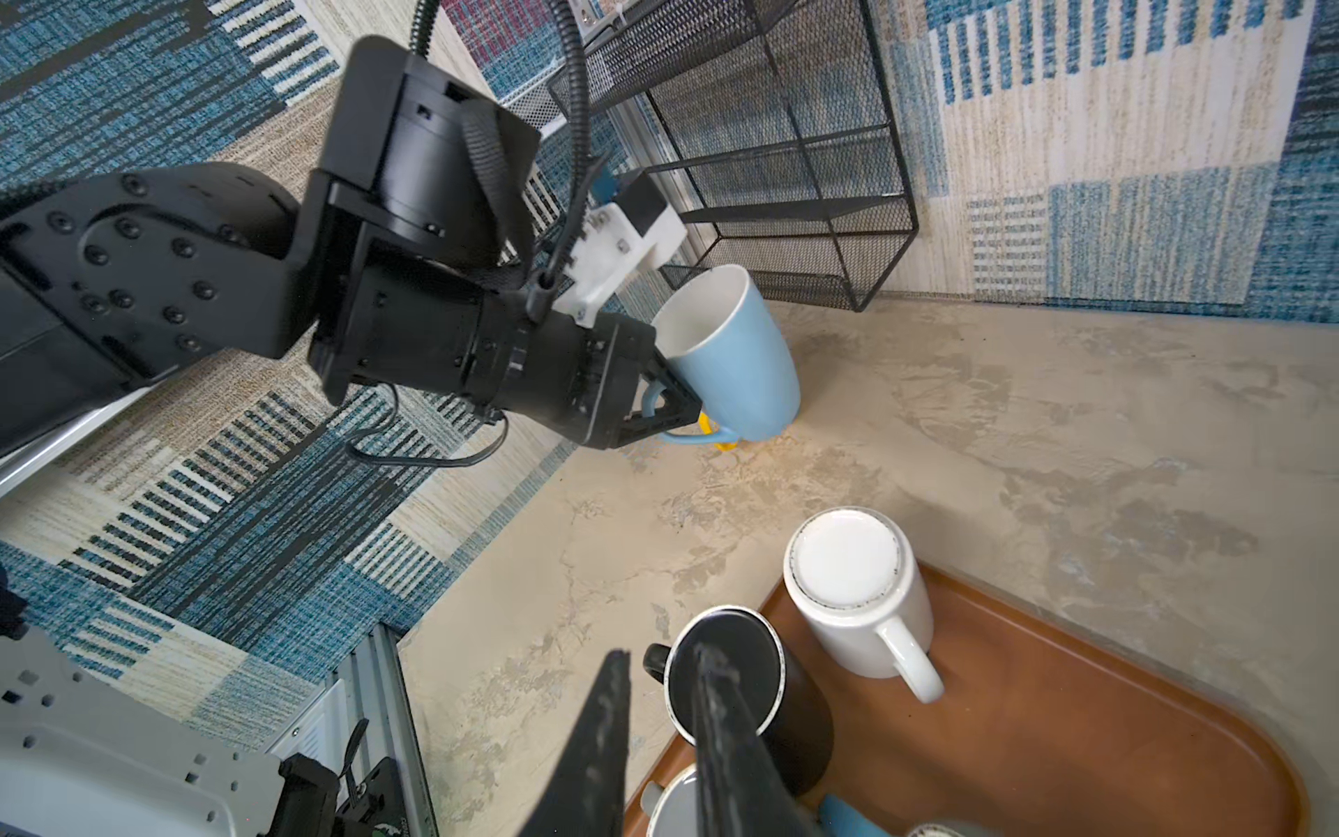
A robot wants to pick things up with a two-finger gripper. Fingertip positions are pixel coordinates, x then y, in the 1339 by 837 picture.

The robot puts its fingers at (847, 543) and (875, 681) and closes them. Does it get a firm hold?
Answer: No

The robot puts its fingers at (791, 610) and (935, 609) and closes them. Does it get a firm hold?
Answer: Yes

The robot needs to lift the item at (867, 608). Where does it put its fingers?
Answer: [[792, 605], [933, 598]]

